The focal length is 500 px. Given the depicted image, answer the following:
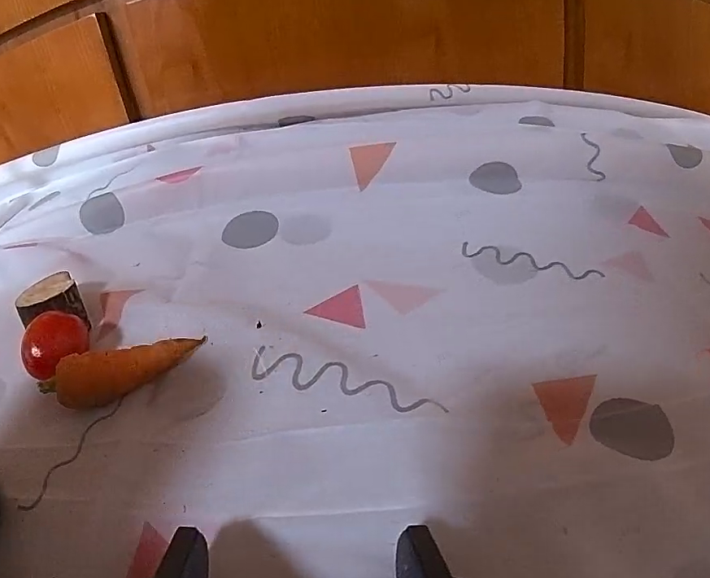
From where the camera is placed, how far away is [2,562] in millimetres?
107

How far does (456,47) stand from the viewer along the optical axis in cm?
38.4

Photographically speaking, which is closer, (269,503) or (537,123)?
(269,503)

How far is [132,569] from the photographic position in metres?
0.109

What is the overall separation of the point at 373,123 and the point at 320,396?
0.264 m

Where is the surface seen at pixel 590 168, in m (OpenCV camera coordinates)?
(0.140, -0.079, 0.273)

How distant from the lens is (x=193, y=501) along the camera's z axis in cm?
12.7

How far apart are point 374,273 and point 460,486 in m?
0.113

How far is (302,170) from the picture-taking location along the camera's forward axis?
0.277 metres

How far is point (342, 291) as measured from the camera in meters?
0.211

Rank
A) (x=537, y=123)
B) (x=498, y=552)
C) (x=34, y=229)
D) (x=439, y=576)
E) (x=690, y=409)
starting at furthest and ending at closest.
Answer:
1. (x=537, y=123)
2. (x=34, y=229)
3. (x=690, y=409)
4. (x=498, y=552)
5. (x=439, y=576)

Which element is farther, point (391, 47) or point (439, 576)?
point (391, 47)

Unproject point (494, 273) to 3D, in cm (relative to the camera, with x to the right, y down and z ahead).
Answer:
(6.1, -0.8, 21.6)

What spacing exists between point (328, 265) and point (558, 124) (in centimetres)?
24.9

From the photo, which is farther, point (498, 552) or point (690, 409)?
point (690, 409)

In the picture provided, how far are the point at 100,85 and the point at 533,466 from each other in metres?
0.442

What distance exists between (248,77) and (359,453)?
356 millimetres

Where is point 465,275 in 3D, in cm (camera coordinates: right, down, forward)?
(4.8, -0.7, 21.6)

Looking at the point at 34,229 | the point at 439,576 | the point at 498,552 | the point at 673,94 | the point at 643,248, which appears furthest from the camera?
the point at 673,94

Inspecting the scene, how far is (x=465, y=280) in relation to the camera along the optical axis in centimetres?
21.2

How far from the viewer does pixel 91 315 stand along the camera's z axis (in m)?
0.207

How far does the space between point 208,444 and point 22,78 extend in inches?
16.73

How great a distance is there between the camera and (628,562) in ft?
0.339
